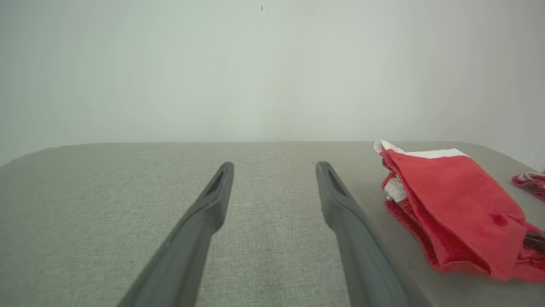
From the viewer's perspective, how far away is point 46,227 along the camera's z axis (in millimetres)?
190

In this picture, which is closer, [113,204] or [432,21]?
[113,204]

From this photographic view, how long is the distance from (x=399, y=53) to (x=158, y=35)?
55.9 cm

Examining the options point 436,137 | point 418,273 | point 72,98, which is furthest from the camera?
point 436,137

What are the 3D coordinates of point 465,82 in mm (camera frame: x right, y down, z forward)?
(567, -190, 576)

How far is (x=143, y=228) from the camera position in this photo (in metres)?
0.20

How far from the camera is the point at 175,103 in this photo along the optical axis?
18.68 inches

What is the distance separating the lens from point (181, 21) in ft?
1.34

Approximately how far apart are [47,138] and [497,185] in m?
0.81

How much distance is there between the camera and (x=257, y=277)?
163mm

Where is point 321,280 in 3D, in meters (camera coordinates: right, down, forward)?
(0.041, 0.106, 0.164)

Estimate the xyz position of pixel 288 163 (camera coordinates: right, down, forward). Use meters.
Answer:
(0.028, 0.023, 0.313)

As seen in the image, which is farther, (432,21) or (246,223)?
(432,21)

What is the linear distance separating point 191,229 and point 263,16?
469 mm

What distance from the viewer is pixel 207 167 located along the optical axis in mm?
293

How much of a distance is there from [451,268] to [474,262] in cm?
1.7

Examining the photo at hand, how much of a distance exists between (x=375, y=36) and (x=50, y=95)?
2.424 ft

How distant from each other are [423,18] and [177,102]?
2.025 feet

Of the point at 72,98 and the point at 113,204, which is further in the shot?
the point at 72,98

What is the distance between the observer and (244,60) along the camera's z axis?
45.9 centimetres

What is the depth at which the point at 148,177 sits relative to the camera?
264 mm

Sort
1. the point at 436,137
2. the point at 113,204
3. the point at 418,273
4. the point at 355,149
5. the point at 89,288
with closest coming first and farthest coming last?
the point at 89,288, the point at 418,273, the point at 113,204, the point at 355,149, the point at 436,137

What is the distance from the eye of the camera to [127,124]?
0.48 metres
